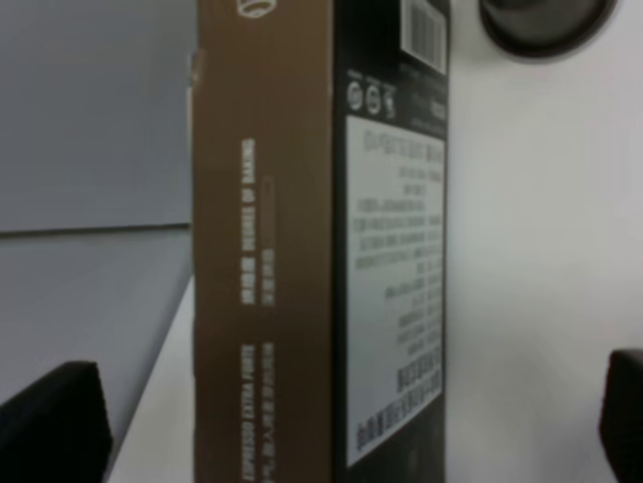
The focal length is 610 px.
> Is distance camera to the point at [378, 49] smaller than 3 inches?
no
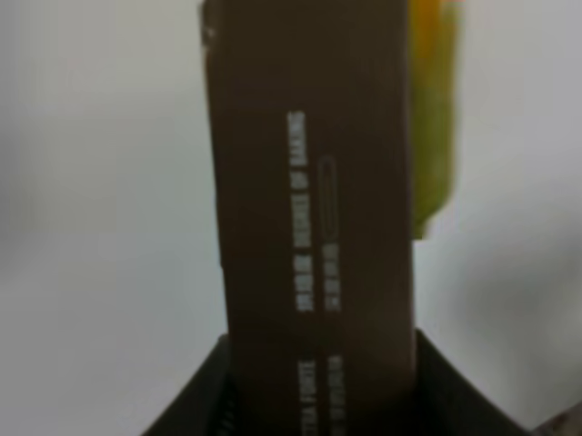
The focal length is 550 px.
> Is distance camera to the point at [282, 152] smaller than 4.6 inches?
yes
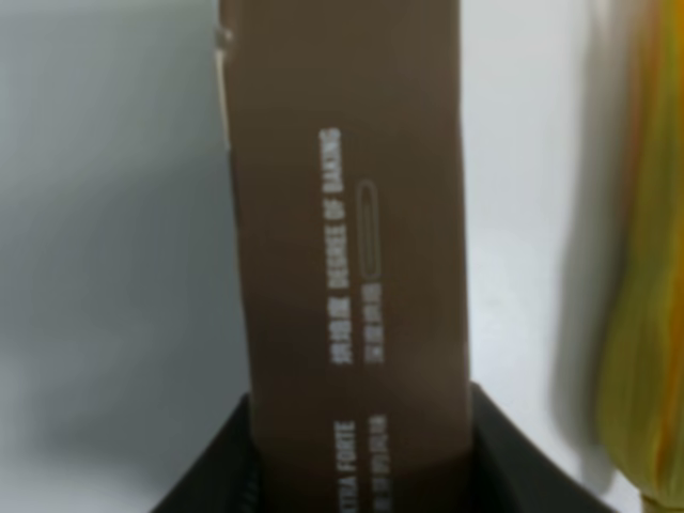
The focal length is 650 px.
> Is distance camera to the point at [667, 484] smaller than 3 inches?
no
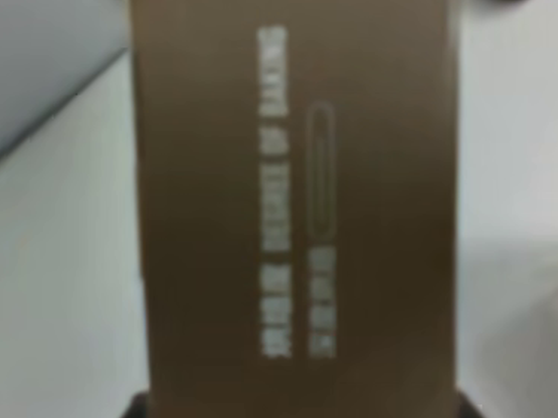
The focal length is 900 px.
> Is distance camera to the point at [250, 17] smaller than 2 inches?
no
